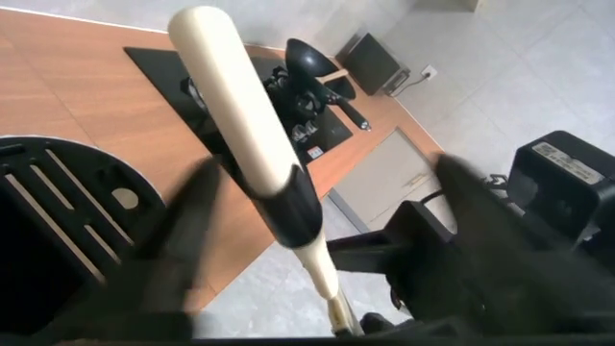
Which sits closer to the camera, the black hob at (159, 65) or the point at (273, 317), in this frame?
The black hob at (159, 65)
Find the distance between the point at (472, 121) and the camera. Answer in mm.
1733 mm
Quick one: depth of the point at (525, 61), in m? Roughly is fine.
1.55 m
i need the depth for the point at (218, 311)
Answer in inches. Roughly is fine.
55 in
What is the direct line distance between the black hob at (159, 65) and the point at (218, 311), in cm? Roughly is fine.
114 cm
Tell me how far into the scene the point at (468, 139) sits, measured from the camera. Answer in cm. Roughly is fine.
177 cm
